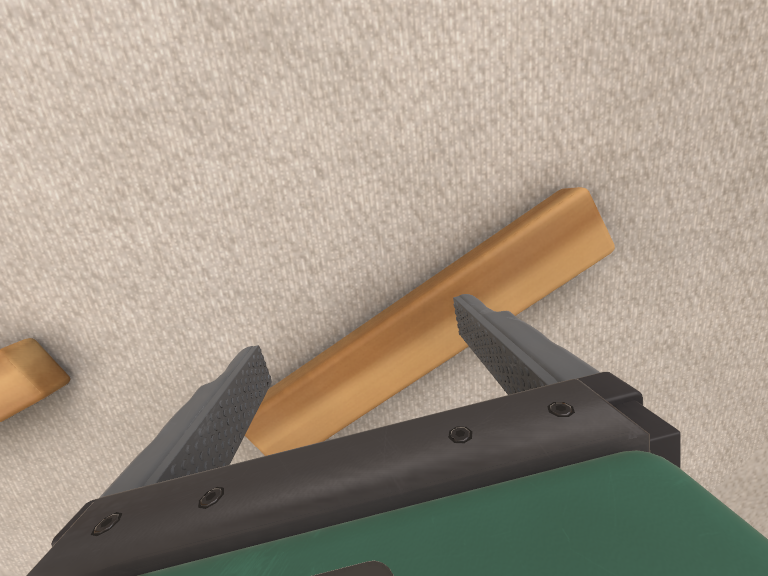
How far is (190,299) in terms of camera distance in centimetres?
22.3

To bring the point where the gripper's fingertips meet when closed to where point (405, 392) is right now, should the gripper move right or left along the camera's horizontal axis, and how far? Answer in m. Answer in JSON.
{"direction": "right", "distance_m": 0.030}

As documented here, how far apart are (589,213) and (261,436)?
26.1 cm

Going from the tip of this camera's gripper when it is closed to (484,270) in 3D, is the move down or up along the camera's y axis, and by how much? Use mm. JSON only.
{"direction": "up", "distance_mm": 41}

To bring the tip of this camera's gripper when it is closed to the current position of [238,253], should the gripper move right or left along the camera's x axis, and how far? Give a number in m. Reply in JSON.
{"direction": "left", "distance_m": 0.086}

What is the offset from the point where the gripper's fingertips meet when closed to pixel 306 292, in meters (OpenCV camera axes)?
(-0.042, -0.026, 0.045)

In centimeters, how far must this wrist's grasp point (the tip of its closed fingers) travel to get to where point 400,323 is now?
3.6

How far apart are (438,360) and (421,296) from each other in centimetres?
4.6

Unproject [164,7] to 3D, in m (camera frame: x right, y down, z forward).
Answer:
(-0.123, -0.158, 0.181)

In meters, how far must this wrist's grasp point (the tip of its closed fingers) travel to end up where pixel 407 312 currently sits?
0.040

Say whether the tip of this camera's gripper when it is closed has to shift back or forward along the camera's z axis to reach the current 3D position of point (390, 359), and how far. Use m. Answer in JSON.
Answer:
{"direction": "forward", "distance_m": 0.032}

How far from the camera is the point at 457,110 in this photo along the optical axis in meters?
0.205

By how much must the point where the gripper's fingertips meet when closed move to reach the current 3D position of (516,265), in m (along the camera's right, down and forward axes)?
(0.097, -0.044, 0.022)

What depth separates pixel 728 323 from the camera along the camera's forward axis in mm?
260

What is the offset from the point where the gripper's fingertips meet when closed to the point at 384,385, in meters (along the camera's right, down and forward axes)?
(0.013, 0.037, 0.037)

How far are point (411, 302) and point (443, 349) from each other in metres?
0.039

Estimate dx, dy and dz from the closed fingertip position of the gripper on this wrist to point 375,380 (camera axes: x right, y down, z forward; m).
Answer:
(0.007, 0.033, 0.036)

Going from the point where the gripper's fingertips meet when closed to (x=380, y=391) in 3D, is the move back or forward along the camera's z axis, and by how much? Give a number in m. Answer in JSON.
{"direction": "forward", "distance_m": 0.038}

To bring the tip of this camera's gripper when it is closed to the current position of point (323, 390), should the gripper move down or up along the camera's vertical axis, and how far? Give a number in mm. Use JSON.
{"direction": "down", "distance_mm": 40}

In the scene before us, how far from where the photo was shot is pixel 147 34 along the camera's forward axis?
0.183 metres
